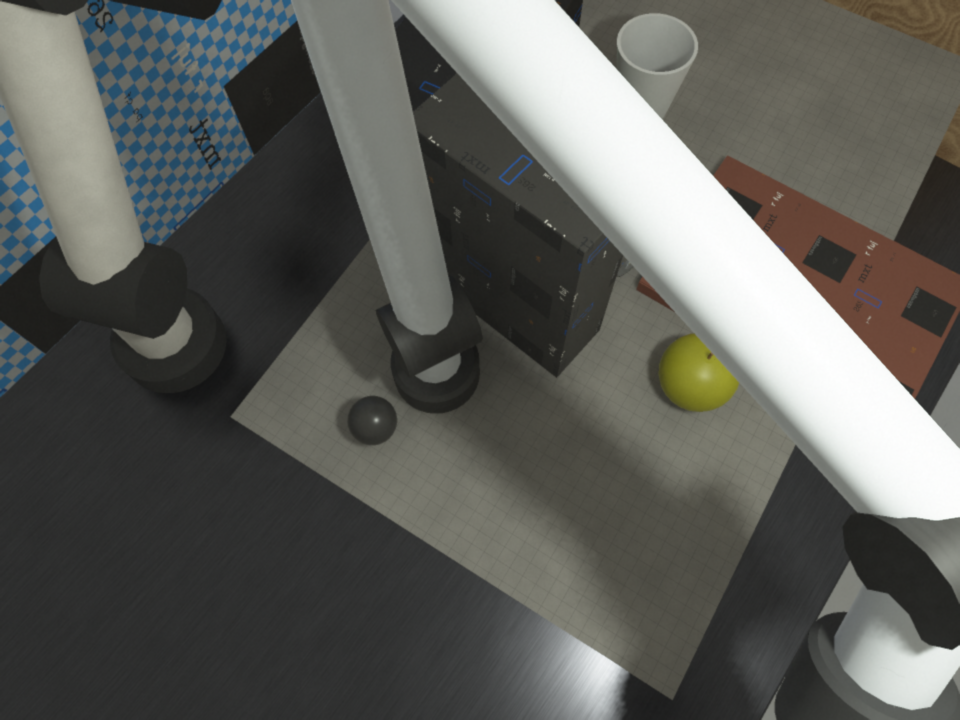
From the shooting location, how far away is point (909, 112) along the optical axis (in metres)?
0.753

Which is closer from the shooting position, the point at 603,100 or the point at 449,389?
the point at 603,100

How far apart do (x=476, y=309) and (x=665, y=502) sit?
223 mm

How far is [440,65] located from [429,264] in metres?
0.260

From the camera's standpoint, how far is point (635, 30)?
70.6 cm

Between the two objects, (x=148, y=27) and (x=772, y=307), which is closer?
(x=772, y=307)

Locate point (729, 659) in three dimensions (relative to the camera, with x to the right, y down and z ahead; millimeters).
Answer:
(182, 219, 561)

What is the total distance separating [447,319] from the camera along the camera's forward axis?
534 mm

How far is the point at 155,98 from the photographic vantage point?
2.842 ft

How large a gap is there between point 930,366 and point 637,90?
34.5 centimetres

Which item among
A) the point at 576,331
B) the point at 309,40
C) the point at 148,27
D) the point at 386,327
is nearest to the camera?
the point at 309,40

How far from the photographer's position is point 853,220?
687 mm

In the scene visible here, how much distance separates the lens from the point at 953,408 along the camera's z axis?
4.474 feet

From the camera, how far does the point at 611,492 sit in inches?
23.99

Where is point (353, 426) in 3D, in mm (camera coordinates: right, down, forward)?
(-99, 52, 599)

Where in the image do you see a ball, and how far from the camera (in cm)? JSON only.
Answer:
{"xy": [372, 420], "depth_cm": 59.4}

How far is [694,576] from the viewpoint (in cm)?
58.4

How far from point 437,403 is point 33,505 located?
33.2 cm

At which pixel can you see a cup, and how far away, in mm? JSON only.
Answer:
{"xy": [656, 54], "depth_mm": 731}
